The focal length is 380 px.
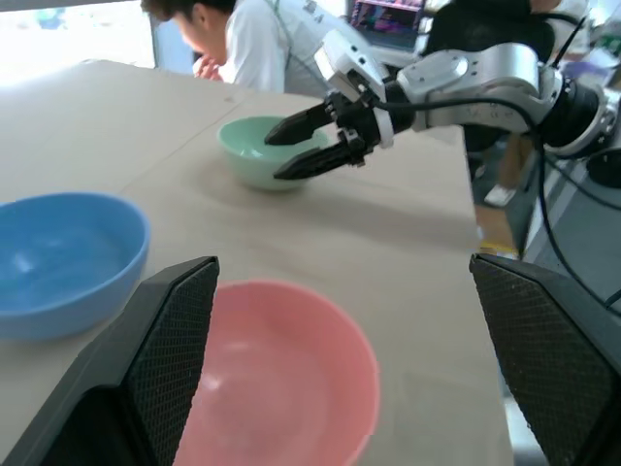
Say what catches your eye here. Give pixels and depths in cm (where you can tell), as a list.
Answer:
- person [261, 39]: 86.1 cm
- pink bowl [281, 380]: 25.3 cm
- blue bowl [59, 251]: 31.3 cm
- green bowl [247, 154]

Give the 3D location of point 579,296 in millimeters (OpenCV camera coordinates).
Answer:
(50, 11, 70)

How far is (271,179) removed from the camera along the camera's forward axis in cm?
42.4

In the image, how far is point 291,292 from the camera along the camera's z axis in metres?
0.256

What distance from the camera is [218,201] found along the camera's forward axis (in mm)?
418

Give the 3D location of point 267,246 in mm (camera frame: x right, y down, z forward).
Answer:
(-41, 10, 366)

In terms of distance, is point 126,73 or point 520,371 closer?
point 520,371

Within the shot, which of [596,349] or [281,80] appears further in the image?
[281,80]

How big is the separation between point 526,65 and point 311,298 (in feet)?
0.879

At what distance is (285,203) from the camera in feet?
1.399

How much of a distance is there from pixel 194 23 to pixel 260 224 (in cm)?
83.9

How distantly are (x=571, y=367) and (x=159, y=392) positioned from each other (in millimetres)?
71

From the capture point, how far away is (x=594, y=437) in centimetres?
6.2

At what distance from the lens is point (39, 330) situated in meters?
0.235

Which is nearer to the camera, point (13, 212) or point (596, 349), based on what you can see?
point (596, 349)

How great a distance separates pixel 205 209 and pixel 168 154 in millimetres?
138

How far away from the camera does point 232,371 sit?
0.256 meters

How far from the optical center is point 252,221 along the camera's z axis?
1.289 ft
